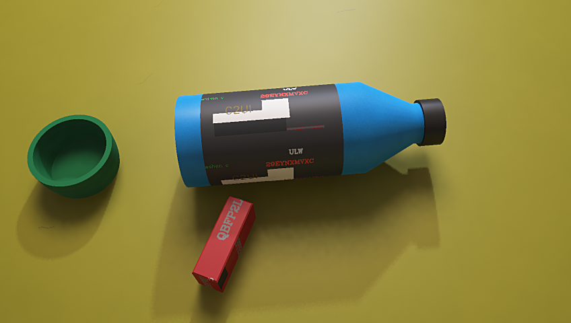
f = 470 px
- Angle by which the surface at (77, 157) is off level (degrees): 0
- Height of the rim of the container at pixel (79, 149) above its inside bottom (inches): 0.9
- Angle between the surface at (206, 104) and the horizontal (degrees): 14
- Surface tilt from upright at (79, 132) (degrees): 8
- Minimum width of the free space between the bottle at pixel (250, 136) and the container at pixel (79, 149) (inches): 1.9
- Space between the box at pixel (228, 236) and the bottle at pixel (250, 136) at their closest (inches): 0.3
